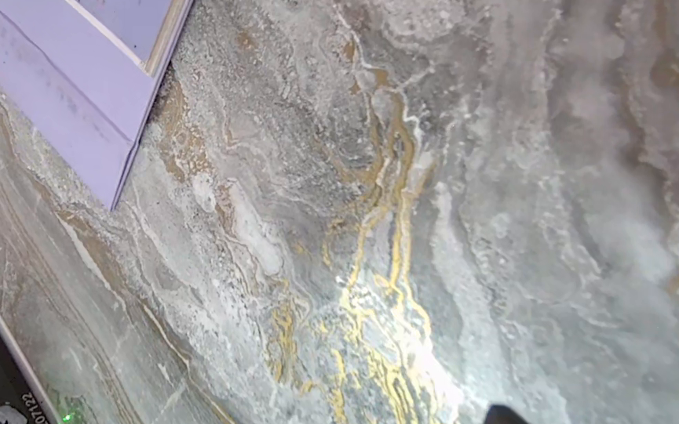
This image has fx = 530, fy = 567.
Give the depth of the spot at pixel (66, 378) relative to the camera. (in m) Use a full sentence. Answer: The spot at pixel (66, 378) has a depth from the camera of 0.294 metres.
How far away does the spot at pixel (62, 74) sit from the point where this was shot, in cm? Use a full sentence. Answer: Measured from the camera, the spot at pixel (62, 74) is 25.8 centimetres away.
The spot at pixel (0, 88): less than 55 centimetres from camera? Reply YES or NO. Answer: YES
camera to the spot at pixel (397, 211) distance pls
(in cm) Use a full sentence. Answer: Along the camera's viewing axis, the spot at pixel (397, 211) is 19.6 centimetres out.
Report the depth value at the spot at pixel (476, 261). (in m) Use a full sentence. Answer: The camera is separated from the spot at pixel (476, 261) by 0.189 metres.
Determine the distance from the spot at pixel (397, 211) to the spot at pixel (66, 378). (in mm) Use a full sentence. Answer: The distance of the spot at pixel (397, 211) from the spot at pixel (66, 378) is about 222 millimetres.
